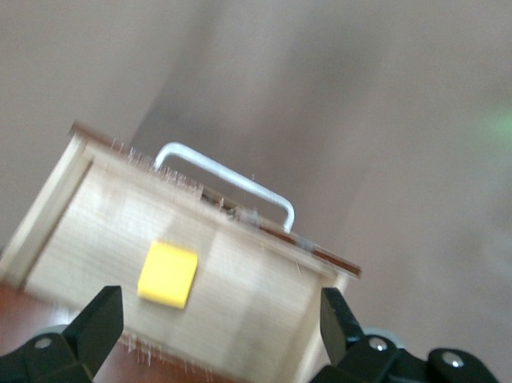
The cube at (x=168, y=274) lies at roughly 0.34 m from the camera.
Lining my fingers up with the cube at (x=168, y=274) takes a sideways move of 0.07 m left.
